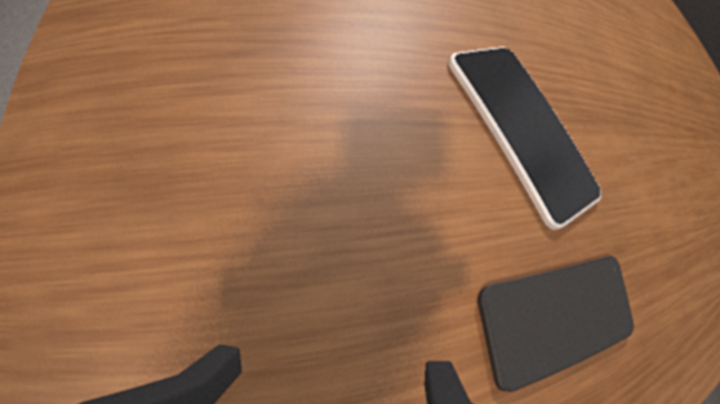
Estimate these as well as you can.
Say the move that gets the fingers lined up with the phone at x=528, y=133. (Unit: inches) right: 5, up: 4
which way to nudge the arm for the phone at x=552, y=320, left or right right
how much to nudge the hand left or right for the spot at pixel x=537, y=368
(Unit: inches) right: 4
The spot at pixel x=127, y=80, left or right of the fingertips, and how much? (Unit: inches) left: 6
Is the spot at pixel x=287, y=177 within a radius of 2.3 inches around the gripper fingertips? no
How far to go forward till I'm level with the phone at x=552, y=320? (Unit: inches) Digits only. 4
